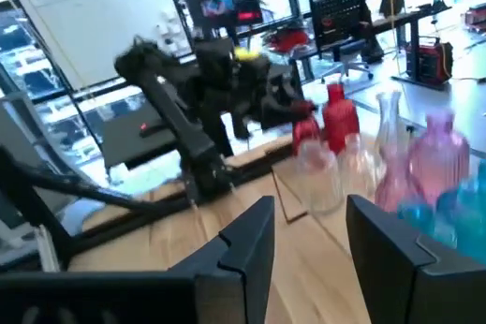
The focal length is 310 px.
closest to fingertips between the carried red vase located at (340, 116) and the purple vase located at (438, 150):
The purple vase
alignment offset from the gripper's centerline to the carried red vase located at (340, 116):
0.084 m to the right and 0.062 m down
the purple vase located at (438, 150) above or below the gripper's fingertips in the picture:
Above
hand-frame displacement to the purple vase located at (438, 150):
0.161 m to the right, 0.057 m down and 0.223 m forward
